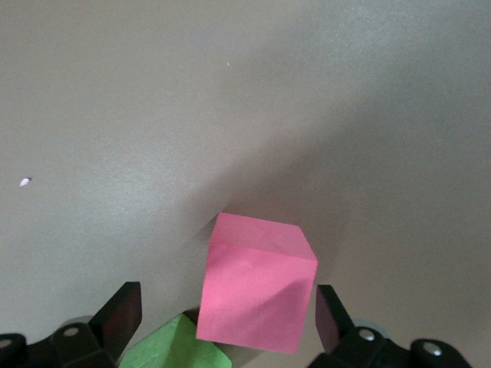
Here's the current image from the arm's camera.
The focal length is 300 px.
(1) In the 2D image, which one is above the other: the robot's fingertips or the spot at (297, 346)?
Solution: The robot's fingertips.
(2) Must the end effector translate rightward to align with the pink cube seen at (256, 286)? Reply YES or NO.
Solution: YES
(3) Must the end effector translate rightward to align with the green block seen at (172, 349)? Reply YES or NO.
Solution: NO
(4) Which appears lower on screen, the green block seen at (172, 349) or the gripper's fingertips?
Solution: The green block seen at (172, 349).
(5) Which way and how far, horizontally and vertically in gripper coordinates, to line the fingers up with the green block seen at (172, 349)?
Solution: 0.041 m left and 0.049 m down.
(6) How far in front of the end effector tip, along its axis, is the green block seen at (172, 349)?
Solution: 0.030 m forward.
